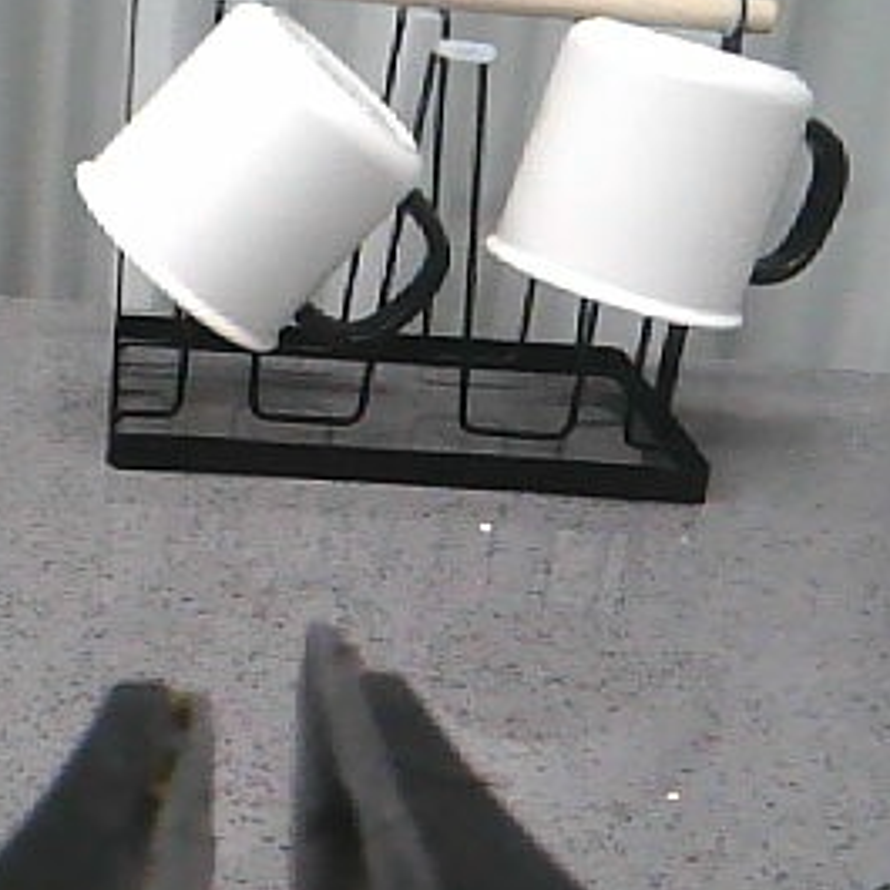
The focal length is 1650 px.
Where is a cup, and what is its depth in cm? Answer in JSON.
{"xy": [263, 159], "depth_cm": 53.6}
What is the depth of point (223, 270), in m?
0.55
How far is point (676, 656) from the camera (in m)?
0.52
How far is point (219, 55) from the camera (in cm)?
54.5
